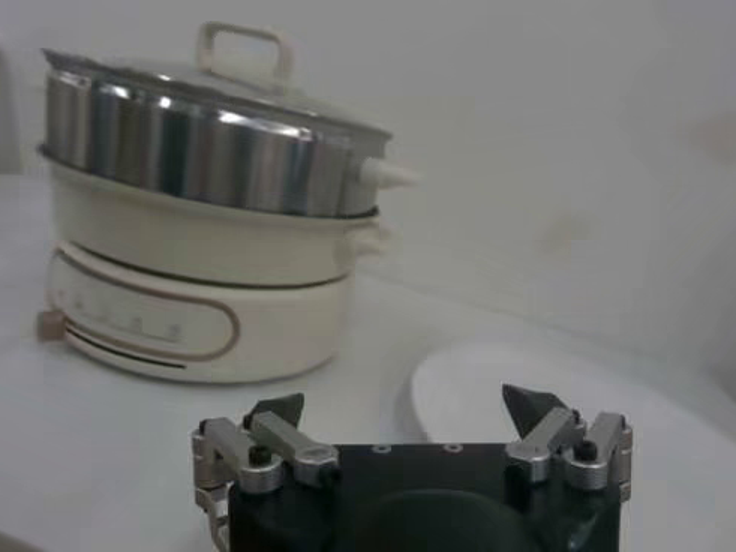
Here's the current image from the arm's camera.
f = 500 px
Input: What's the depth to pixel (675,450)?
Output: Close to 44.5 centimeters.
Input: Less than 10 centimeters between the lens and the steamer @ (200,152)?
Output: No
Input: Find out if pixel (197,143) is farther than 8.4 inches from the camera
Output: Yes
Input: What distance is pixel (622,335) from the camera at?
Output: It's roughly 73.3 centimeters from the lens.
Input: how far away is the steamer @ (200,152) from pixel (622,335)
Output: 66.3 centimeters
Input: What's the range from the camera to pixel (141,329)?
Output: I'd estimate 36.6 centimeters.
